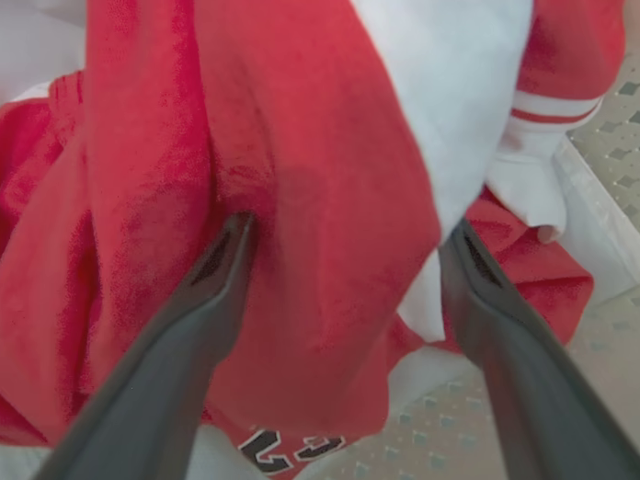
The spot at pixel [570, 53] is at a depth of 5 in.
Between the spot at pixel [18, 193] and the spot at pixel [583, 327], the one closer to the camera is the spot at pixel [18, 193].
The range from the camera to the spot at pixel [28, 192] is 6 in.
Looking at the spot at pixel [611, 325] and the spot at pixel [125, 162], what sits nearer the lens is the spot at pixel [125, 162].
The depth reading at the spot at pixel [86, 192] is 4 in.
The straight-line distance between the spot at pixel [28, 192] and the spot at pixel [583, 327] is 8 in.
